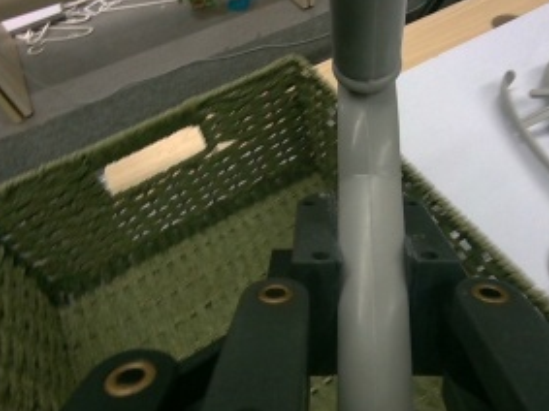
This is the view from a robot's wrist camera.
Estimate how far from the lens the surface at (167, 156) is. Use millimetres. 437 mm from the camera.
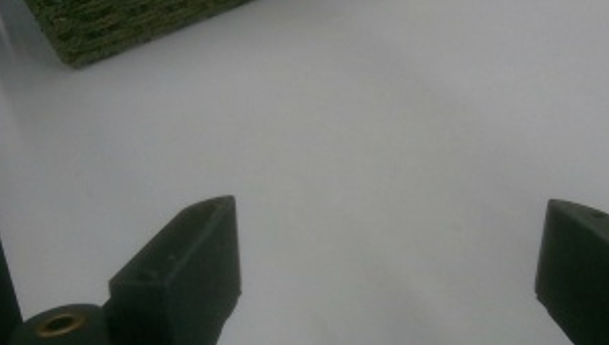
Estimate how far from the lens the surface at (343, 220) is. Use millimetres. 234 mm from the camera.
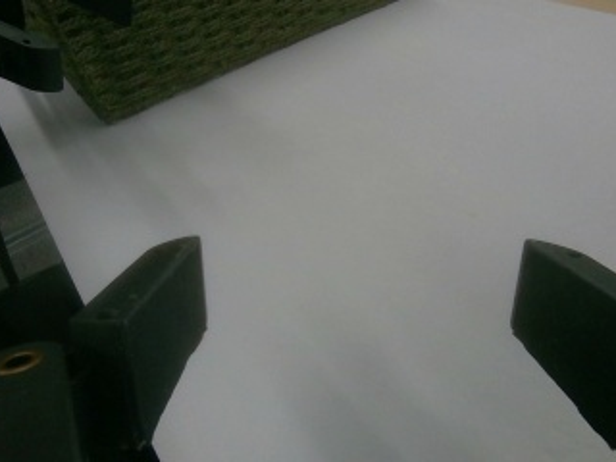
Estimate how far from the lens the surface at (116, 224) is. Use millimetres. 271 mm from the camera.
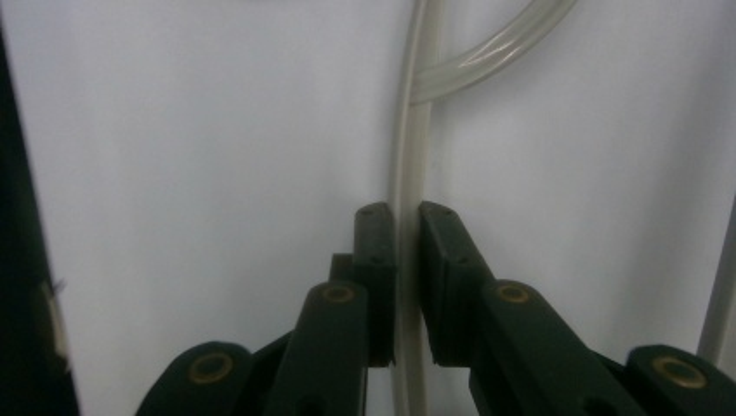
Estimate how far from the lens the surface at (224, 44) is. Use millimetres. 126 mm from the camera.
